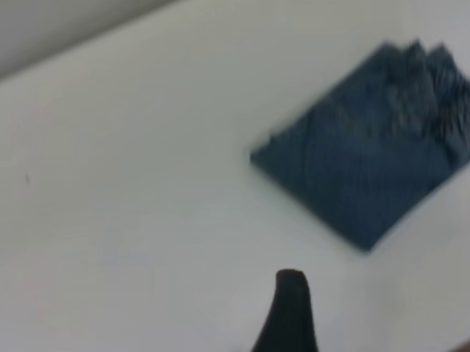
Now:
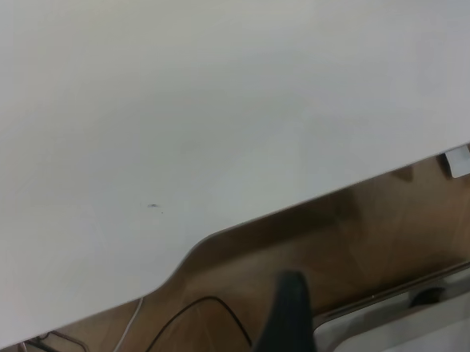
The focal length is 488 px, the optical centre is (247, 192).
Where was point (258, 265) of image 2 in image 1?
out of view
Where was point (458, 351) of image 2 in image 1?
out of view
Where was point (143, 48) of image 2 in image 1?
out of view
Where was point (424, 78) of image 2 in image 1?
[393, 348]
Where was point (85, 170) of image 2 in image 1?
out of view
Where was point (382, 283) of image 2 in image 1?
out of view
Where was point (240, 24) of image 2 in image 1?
[252, 328]
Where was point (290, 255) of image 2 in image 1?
out of view
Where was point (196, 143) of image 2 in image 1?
out of view
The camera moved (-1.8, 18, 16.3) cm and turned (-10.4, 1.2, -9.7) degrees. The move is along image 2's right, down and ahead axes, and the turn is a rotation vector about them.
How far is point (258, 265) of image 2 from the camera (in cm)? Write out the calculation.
In image 1: out of view, so can't triangulate
Estimated depth ≈ 110.9 cm
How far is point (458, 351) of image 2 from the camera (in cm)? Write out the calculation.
In image 1: out of view, so can't triangulate
Estimated depth ≈ 74.5 cm
